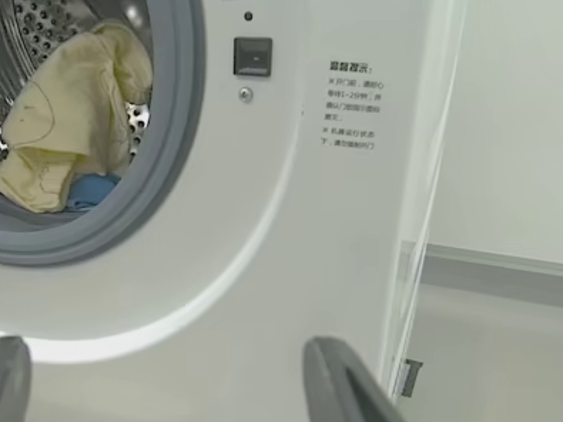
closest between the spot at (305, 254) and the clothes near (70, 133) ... spot at (305, 254)
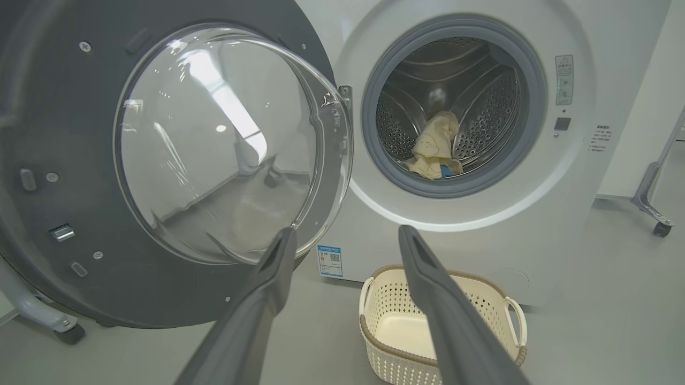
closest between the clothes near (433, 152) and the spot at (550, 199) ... spot at (550, 199)
